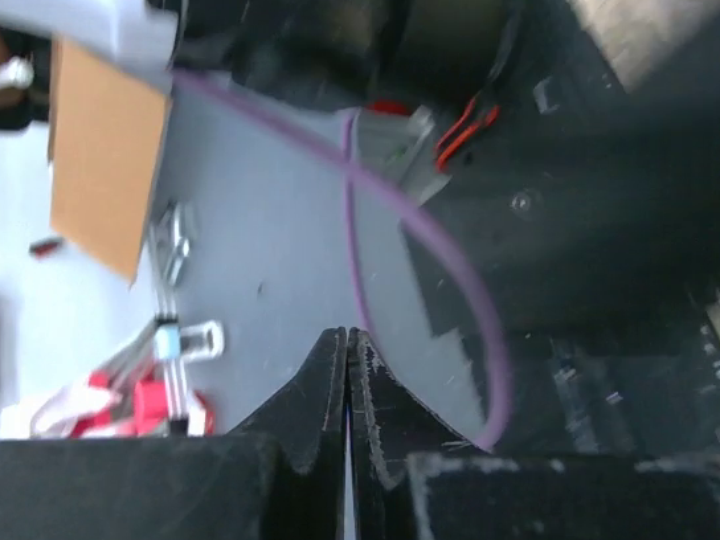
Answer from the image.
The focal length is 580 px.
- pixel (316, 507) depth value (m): 0.045
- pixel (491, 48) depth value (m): 0.243
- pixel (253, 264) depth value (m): 0.468
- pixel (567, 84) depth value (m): 0.232
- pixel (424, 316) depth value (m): 0.299
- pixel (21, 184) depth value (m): 2.483
